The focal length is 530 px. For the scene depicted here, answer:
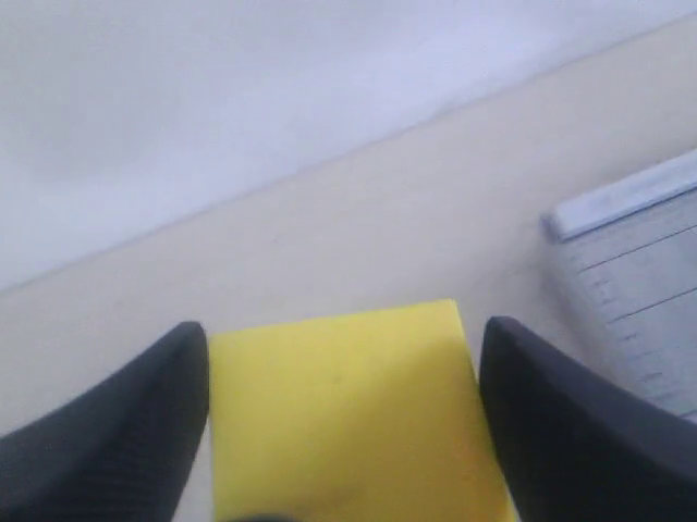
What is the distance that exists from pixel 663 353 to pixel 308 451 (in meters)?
0.242

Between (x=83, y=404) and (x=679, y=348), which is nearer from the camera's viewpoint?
(x=83, y=404)

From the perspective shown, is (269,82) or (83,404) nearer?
(83,404)

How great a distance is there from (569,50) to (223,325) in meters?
0.323

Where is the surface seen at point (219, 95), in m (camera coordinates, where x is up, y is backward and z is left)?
(0.093, -0.351, 0.083)

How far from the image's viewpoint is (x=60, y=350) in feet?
1.288

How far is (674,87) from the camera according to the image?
0.375 metres

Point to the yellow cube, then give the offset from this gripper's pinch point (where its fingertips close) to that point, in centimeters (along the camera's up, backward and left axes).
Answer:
(343, 418), offset (-0.3, 1.5, 0.2)

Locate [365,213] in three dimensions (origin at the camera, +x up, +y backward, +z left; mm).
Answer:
(17, -387, -14)

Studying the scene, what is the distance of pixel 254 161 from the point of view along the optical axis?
406mm

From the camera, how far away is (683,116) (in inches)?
14.15

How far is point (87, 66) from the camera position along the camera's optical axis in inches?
12.37

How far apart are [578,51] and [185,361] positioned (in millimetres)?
399

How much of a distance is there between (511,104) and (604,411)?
0.360 m

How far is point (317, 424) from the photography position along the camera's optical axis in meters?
0.073

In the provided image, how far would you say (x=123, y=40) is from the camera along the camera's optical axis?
307 millimetres

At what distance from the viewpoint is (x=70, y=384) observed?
373 millimetres

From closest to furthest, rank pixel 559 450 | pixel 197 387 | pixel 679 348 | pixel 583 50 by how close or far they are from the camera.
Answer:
pixel 559 450 → pixel 197 387 → pixel 679 348 → pixel 583 50
